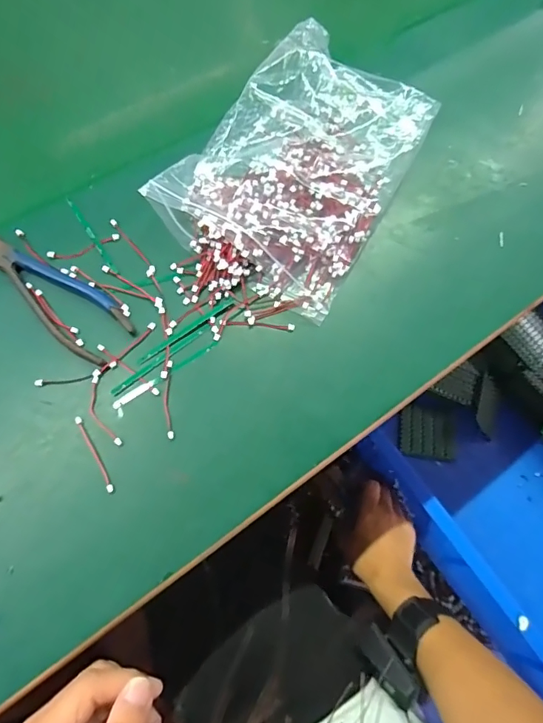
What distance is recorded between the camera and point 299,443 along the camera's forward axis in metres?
0.342

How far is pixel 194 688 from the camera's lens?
0.415 meters

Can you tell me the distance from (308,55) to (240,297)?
9.00 inches

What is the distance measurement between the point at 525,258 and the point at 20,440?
42.5 centimetres

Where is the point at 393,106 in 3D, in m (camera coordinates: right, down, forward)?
(0.111, -0.232, 0.425)

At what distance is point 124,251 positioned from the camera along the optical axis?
1.232 feet

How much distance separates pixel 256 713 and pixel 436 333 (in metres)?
0.365

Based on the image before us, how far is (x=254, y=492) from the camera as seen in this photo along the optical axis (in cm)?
32.7

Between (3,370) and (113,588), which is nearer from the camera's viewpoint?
(113,588)

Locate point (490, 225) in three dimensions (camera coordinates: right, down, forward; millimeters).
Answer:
(195, -121, 415)

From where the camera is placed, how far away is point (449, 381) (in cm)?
72.3

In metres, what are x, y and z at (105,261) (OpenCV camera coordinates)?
(-0.132, -0.080, 0.371)

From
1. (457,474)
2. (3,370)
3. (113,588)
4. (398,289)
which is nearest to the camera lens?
(113,588)

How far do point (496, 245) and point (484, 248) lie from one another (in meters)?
0.011

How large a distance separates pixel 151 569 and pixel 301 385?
0.163 meters

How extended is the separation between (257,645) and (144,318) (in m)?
0.320

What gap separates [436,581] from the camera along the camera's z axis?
769 mm

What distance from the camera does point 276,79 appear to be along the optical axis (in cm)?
40.8

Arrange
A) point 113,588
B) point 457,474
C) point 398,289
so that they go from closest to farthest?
point 113,588
point 398,289
point 457,474

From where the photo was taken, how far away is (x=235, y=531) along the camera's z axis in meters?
0.319

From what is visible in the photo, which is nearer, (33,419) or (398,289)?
(33,419)

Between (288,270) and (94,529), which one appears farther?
(288,270)

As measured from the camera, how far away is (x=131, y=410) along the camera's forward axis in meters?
0.335
